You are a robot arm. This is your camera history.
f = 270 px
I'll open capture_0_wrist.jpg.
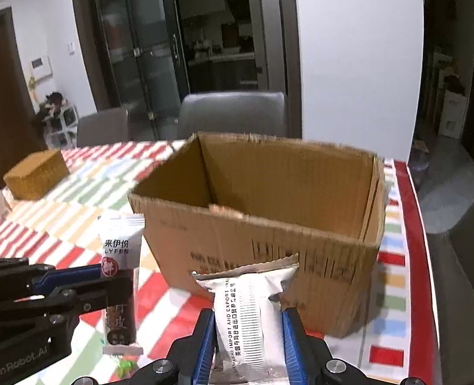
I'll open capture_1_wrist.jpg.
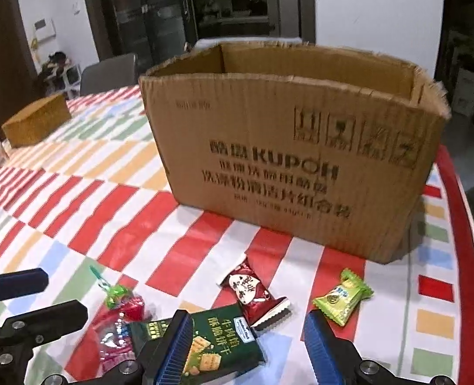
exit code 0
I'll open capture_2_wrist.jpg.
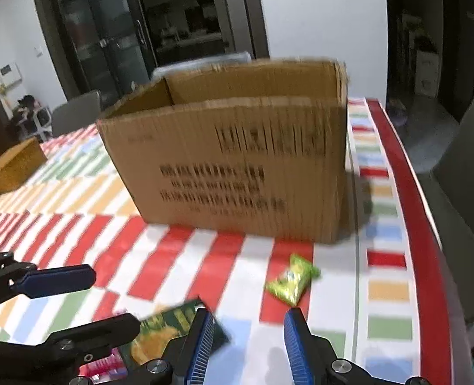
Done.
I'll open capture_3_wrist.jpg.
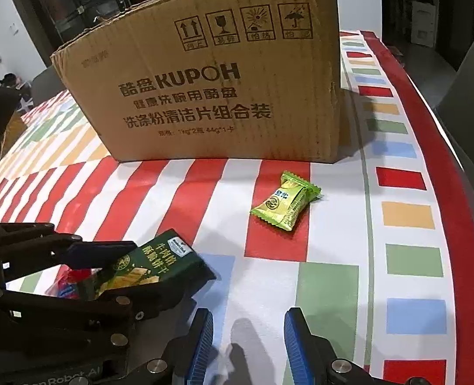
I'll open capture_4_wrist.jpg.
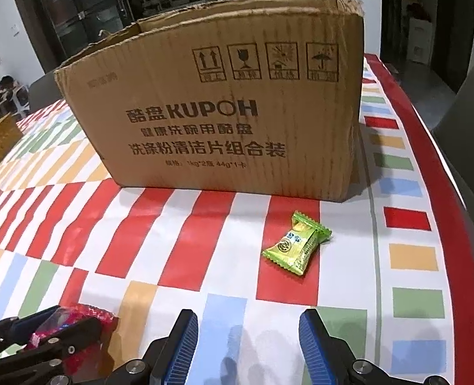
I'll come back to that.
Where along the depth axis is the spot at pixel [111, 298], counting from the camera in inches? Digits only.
7.3
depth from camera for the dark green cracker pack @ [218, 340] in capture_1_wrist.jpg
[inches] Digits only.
6.3
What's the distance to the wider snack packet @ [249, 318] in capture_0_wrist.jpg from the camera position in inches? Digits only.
4.0
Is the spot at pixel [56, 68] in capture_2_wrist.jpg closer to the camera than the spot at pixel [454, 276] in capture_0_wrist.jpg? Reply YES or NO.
NO
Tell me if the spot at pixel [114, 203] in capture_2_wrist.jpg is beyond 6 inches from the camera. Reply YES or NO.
YES
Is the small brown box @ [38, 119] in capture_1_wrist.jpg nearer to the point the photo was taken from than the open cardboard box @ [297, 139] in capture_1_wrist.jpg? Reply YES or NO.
NO
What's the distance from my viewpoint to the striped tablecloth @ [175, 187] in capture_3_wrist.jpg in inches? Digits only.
9.2
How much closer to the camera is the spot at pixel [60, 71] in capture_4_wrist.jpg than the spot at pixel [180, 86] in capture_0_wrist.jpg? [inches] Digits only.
58.0
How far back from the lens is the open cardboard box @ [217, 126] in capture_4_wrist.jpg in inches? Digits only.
7.2
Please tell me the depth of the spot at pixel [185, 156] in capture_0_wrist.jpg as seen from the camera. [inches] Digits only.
13.2
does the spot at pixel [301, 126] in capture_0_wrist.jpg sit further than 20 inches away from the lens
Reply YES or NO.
YES
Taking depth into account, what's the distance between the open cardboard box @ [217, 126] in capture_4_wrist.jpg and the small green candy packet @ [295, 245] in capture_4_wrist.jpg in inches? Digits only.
3.8
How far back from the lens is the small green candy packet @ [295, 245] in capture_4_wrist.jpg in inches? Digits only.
6.9
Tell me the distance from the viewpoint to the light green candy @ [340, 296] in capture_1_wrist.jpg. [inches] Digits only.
7.1
